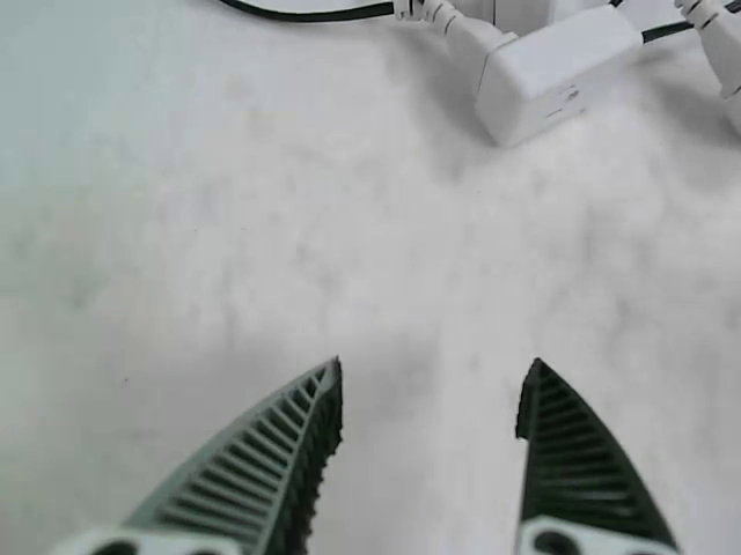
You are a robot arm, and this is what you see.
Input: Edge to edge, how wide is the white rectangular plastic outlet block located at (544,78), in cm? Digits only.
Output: 3.1
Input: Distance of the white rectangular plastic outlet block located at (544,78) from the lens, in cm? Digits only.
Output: 16.2
